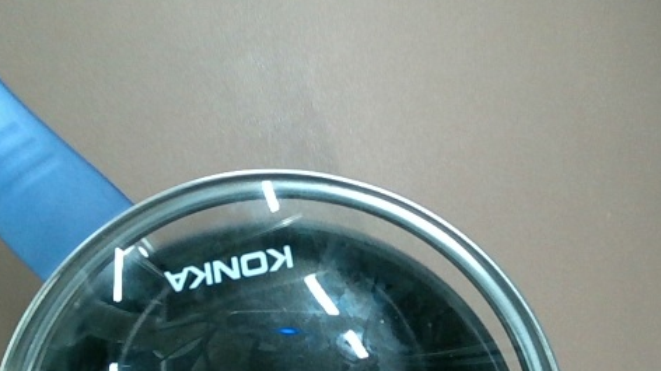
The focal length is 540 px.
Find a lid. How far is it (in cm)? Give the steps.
Pixel: (251, 297)
Opposite edges: (14, 334), (544, 339)
Size in the image = √((544 − 14)² + (339 − 334)²) = 530 px
Real size ≈ 16.5 cm
Depth = focal length × real size ÷ size in the image = 540 × 16.5 ÷ 530 = 16.8 cm
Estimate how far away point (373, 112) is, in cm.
26.3
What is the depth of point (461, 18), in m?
0.267
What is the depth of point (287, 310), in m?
0.171
